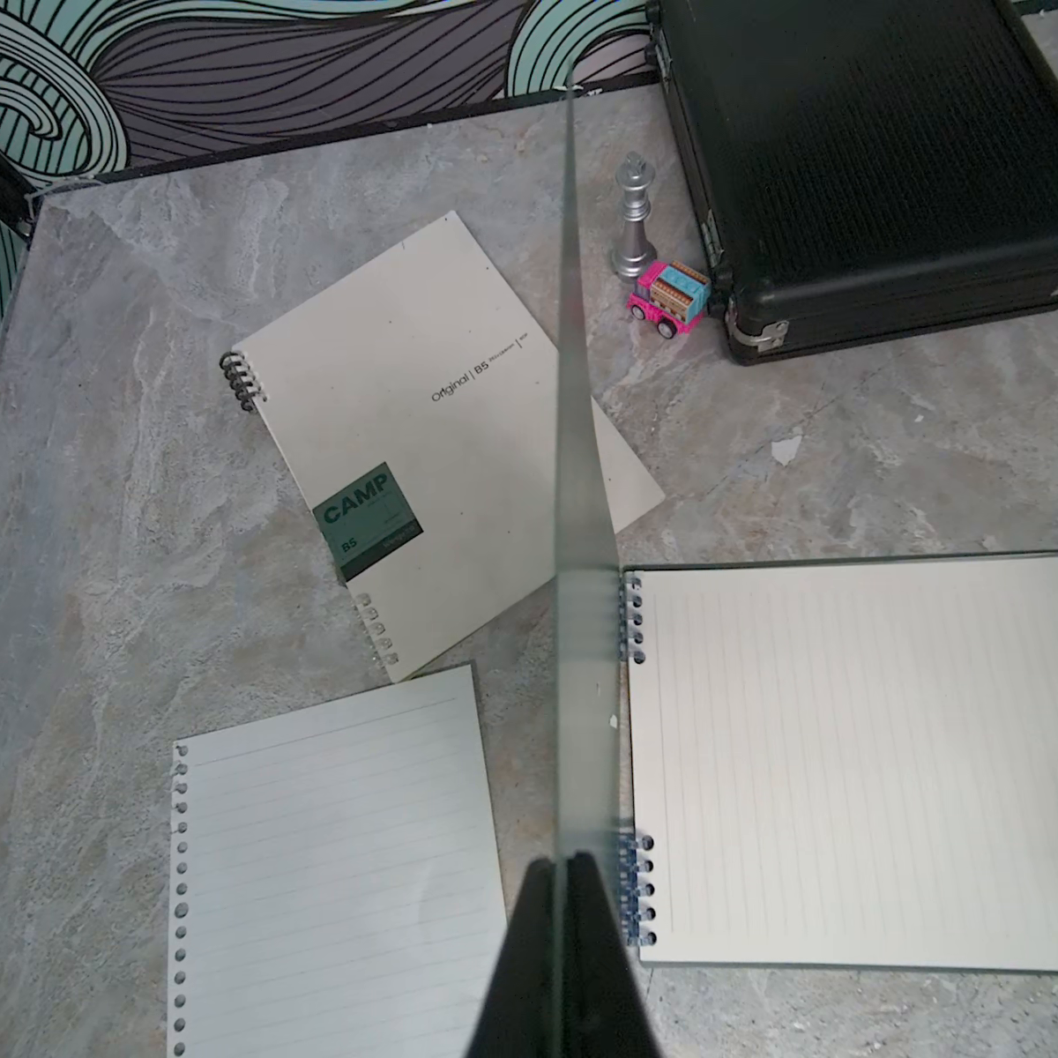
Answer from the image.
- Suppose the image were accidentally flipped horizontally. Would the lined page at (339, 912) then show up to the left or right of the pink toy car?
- right
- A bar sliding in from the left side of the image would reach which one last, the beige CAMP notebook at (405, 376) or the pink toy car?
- the pink toy car
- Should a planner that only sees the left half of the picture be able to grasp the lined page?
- yes
